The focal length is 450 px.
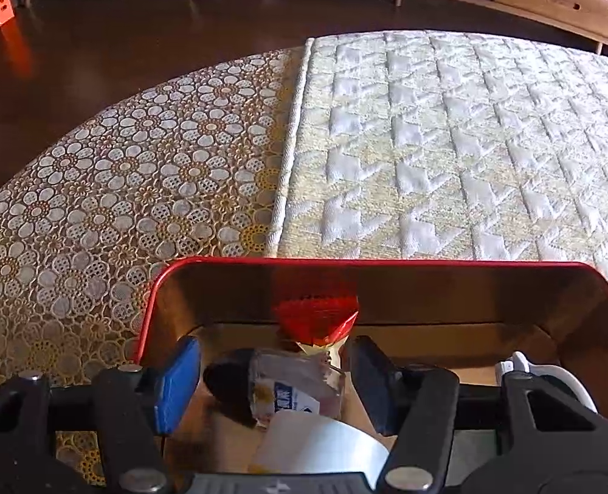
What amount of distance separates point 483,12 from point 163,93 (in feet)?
4.951

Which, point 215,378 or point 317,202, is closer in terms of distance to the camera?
point 215,378

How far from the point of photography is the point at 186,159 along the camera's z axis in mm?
285

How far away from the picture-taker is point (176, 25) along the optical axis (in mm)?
1384

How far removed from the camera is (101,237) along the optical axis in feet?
0.804

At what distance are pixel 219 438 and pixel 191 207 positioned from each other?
0.136 meters

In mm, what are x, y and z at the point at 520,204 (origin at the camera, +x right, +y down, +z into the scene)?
(137, -26, 265)

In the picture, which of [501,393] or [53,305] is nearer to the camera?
[501,393]

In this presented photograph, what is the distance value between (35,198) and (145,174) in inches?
3.06

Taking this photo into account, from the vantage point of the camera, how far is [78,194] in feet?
0.866

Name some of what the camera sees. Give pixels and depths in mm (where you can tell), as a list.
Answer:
- small clear bottle (281, 395)
- patterned yellow tablecloth (464, 173): 280 mm
- red-topped packet (318, 319): 177 mm

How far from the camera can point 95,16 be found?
4.769ft

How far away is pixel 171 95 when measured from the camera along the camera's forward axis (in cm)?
32.9

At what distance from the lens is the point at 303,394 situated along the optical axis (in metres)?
0.142

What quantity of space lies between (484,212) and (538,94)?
0.170m

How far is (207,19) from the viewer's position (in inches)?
55.51

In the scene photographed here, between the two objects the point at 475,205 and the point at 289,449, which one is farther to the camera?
the point at 475,205

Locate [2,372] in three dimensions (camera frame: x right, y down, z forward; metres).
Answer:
(-0.153, 0.065, 0.190)
